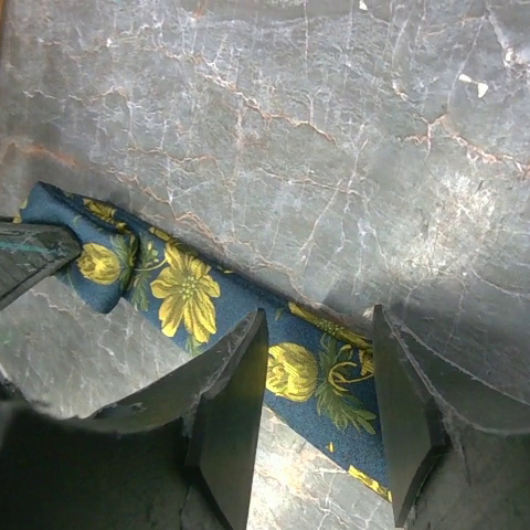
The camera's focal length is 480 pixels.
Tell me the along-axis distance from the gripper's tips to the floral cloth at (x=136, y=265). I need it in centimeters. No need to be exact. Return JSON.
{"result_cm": 5}
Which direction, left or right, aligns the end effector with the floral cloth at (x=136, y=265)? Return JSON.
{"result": "left"}
